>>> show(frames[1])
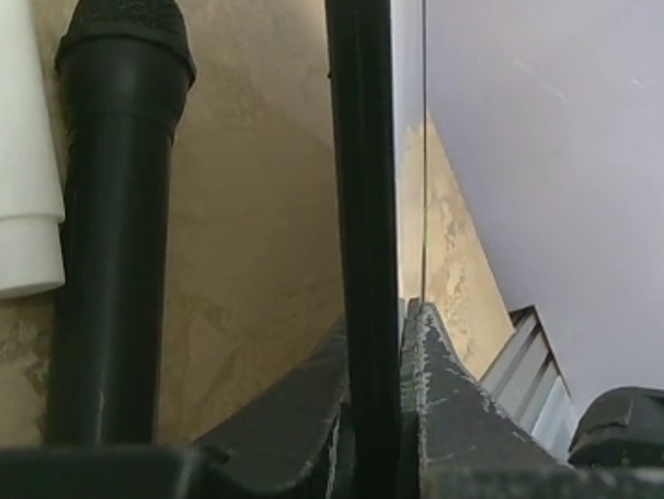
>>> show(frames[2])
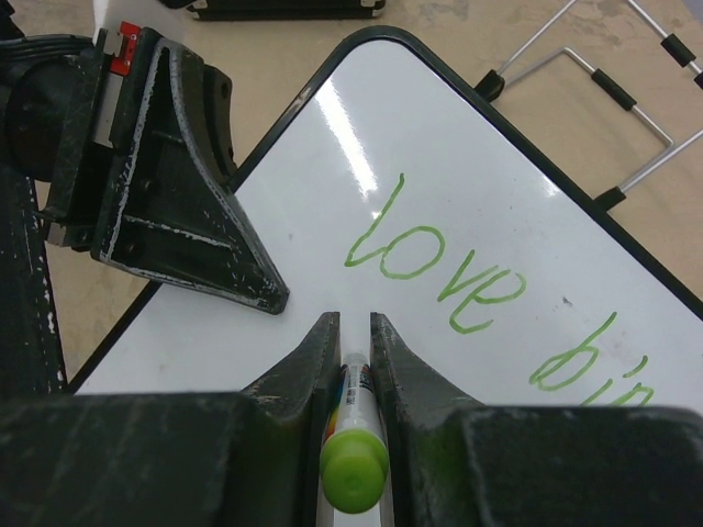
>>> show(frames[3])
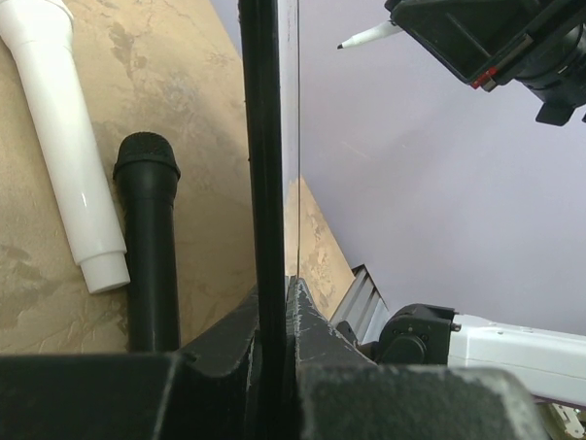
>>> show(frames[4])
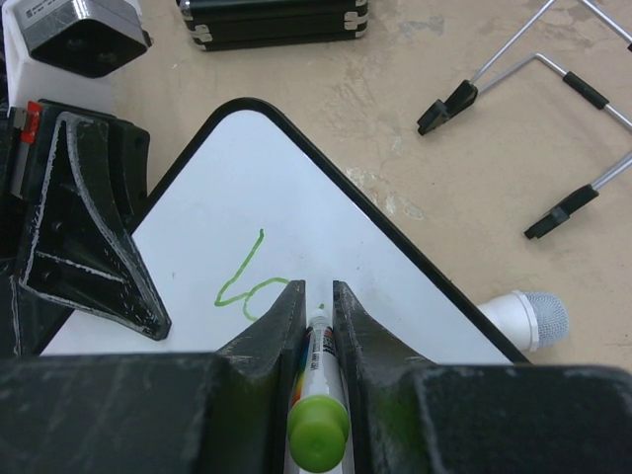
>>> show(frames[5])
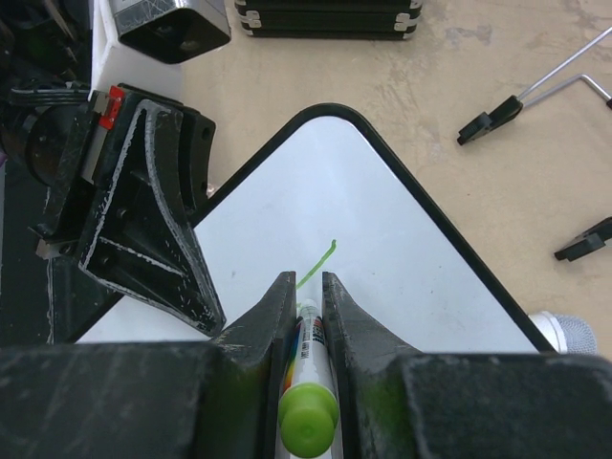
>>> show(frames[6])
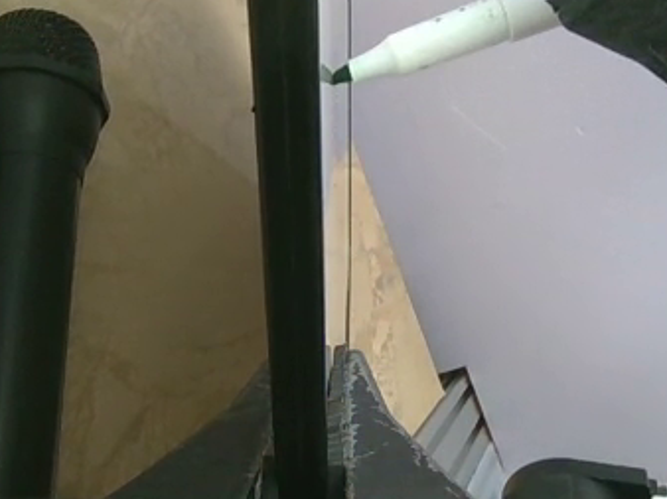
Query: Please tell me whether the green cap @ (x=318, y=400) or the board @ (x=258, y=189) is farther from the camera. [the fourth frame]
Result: The board
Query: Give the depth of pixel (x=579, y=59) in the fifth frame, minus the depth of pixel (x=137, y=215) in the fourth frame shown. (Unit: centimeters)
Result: 21.3 cm
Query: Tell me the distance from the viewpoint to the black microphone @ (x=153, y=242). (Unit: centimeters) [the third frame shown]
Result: 27.1 cm
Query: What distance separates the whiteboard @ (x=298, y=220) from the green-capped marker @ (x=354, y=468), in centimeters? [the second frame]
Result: 16.0 cm
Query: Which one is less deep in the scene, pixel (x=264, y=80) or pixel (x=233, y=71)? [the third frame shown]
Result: Pixel (x=264, y=80)
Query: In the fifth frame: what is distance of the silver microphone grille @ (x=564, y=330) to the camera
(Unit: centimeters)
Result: 29.4 cm
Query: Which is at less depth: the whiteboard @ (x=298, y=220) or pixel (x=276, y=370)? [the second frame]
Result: Pixel (x=276, y=370)
